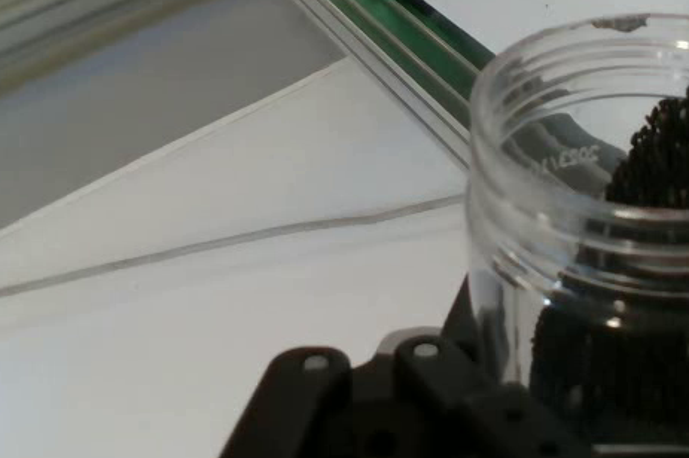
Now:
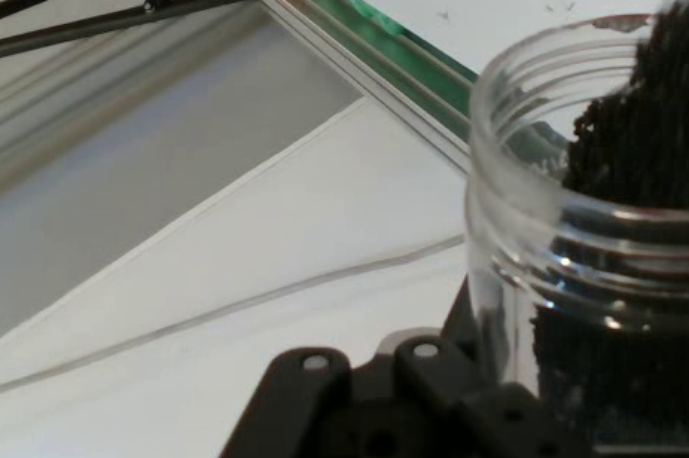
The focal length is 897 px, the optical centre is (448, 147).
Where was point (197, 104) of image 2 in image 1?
[176, 46]
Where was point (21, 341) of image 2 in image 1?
out of view
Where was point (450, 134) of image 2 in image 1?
[431, 100]
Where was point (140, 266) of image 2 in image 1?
[101, 198]
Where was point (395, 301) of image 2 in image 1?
[356, 259]
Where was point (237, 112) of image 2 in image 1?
[216, 57]
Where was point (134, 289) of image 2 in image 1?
[93, 220]
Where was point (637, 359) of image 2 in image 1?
moved
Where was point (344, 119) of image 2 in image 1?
[324, 77]
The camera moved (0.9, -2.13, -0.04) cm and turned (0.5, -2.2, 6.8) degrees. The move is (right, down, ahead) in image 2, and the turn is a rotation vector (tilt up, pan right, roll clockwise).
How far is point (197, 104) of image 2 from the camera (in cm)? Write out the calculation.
Match in image 1: (176, 46)
Lens distortion: small
Corrected for the turn = (176, 46) rotated by (-0.5, 2.2, -6.8) degrees = (204, 85)
Disparity in y = 85 − 104 = -19 px
Pixels from centre = 85 − 147 = -62 px
Depth = (focal length × move down − pixels from centre × move ahead) ÷ disparity = (897 × (-2.13) − (-62) × (-0.04)) ÷ (-19) = (-1910.61 − 2.48) ÷ (-19) = -1913.09 ÷ (-19) = 100.7 cm
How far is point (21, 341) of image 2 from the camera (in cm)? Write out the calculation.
Match in image 1: out of view, so can't triangulate
Estimated depth ≈ 81.7 cm
